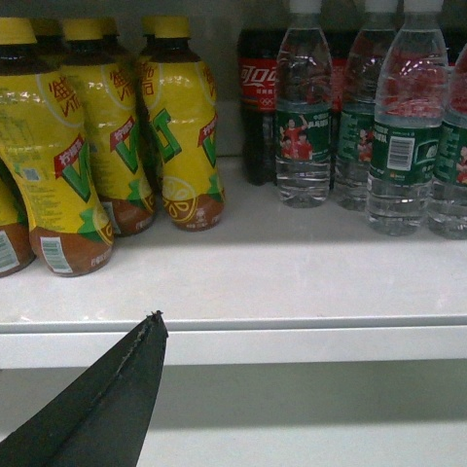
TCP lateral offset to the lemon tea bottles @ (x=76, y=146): 6.8 in to the left
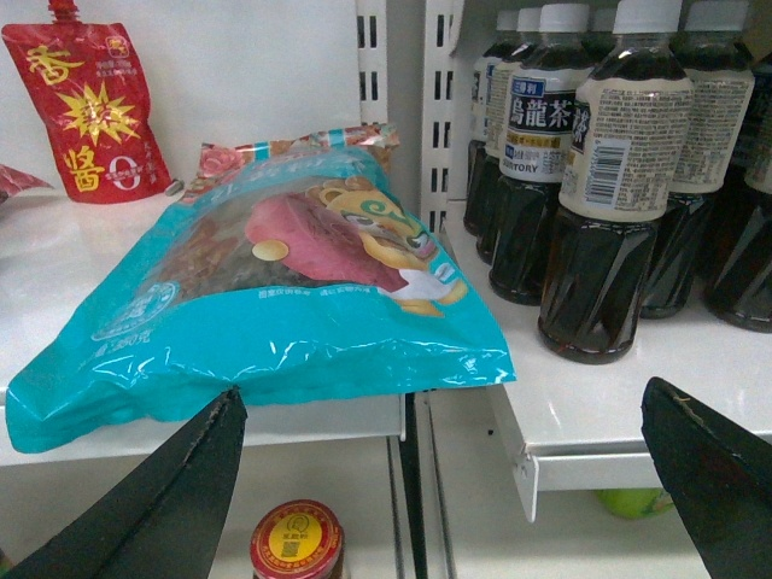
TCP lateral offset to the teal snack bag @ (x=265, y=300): 2.7 in to the left
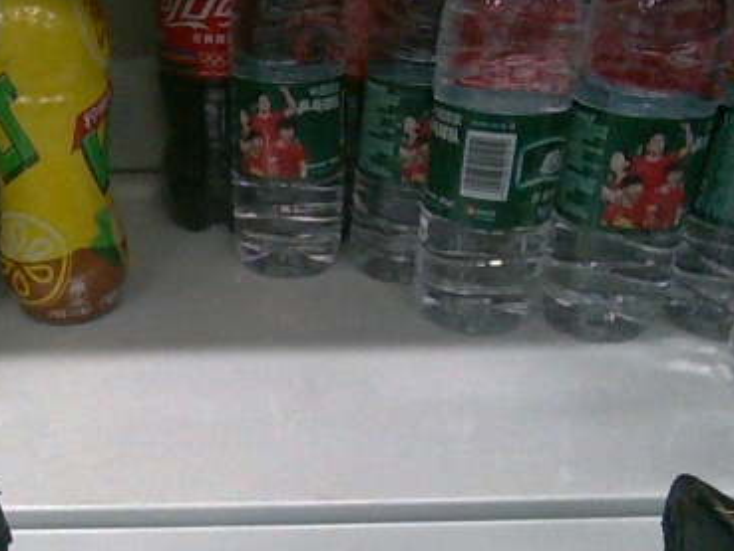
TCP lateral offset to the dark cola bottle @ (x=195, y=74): 1.7 in to the left
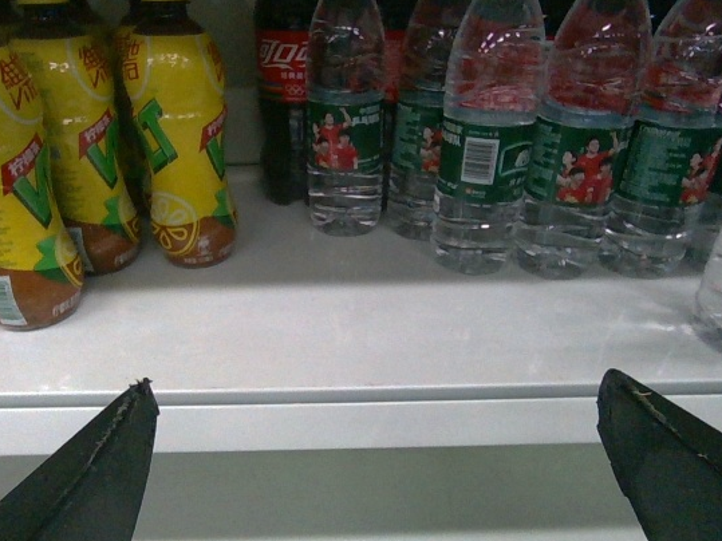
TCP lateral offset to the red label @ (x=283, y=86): 1.7 in to the left
